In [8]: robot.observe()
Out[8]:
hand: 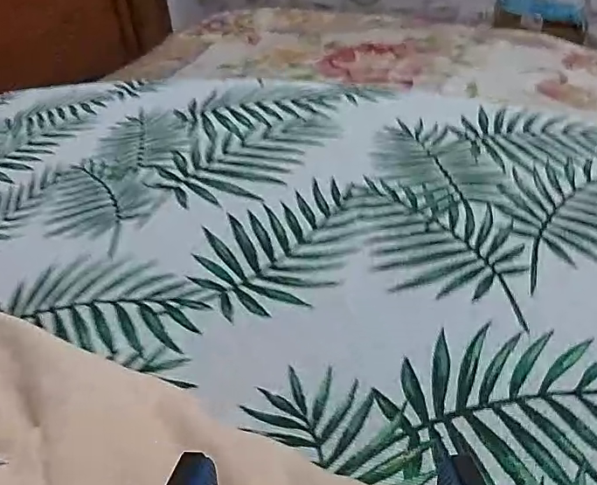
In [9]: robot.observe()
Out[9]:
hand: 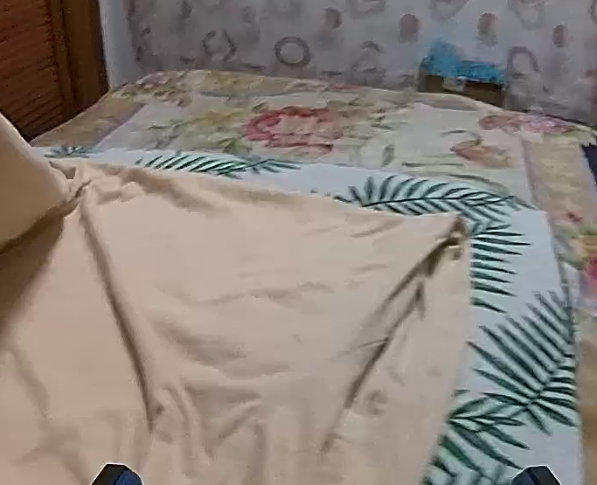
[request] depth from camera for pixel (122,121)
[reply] Maybe 1419 millimetres.
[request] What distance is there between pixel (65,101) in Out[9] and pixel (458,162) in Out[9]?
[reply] About 1037 millimetres.
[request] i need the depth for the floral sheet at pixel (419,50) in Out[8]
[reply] I'd estimate 1234 millimetres.
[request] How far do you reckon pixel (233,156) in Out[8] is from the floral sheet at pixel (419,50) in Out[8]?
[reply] It comes to 1066 millimetres.
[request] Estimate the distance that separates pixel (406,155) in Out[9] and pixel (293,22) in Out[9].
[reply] Approximately 1144 millimetres.
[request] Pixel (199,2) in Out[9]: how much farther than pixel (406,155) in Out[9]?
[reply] Pixel (199,2) in Out[9] is farther by 904 millimetres.
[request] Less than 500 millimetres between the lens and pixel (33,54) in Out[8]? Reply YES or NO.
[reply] NO
